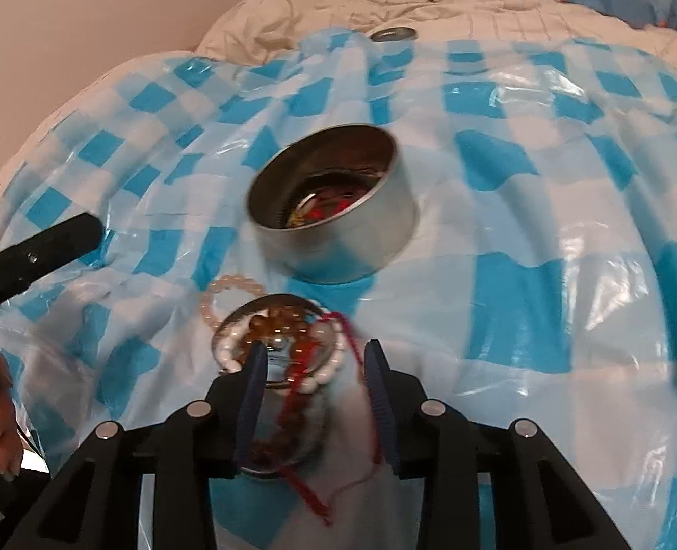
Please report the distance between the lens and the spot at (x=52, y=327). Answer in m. Depth: 0.192 metres.
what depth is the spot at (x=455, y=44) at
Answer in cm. Somewhere near 39.1 centimetres.
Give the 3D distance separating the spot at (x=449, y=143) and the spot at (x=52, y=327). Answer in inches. The distance is about 14.6 inches.
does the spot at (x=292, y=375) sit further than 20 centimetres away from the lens no
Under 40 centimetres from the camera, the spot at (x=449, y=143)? yes
